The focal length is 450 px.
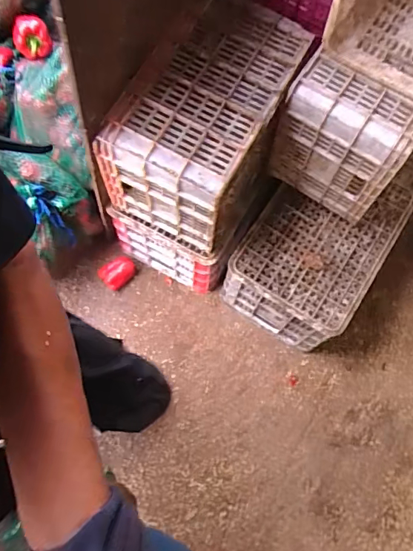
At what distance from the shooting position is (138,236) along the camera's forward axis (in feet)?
4.293

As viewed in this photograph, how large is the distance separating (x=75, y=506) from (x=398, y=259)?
56.49 inches

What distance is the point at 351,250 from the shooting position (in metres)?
1.223

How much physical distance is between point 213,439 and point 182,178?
2.663 ft

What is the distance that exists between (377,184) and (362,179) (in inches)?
1.53

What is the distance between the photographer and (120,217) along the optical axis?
1237mm

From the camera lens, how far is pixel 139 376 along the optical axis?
29.56 inches

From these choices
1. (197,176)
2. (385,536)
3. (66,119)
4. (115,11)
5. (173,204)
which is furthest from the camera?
(385,536)

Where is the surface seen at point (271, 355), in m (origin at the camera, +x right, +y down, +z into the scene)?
(0.204, 0.252, 1.410)

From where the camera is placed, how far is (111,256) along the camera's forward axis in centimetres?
145.9

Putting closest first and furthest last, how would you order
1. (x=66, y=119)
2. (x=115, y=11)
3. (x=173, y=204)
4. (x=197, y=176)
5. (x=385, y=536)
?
(x=115, y=11) → (x=197, y=176) → (x=173, y=204) → (x=66, y=119) → (x=385, y=536)

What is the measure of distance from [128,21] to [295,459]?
3.903 feet

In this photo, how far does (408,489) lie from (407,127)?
102.6 centimetres

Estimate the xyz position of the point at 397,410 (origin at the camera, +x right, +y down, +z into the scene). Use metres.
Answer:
(0.587, 0.415, 1.368)

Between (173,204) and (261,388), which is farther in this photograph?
(261,388)

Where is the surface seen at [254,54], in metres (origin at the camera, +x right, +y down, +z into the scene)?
(0.106, -0.486, 0.983)

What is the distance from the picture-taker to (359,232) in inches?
48.49

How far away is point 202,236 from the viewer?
1.085 meters

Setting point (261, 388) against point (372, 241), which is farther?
point (261, 388)

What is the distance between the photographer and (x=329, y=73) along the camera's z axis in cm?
96.9

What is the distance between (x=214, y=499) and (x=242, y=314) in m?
0.549

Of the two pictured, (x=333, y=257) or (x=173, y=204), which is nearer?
(x=173, y=204)

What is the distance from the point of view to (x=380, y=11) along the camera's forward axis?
1044 millimetres
